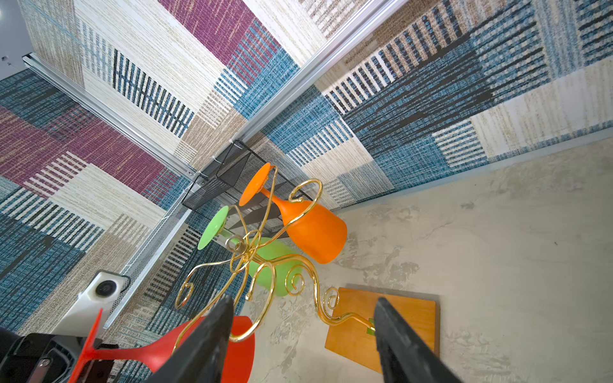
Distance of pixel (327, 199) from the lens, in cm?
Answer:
Somewhere near 75.1 cm.
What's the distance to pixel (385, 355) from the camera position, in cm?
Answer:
Maybe 8.4 cm.
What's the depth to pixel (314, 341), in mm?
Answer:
504 mm.
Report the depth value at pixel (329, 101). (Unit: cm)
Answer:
49.1 cm from the camera.
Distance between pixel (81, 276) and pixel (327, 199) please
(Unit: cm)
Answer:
About 75.4 cm apart.
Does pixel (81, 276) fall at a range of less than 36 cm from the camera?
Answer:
Nope.
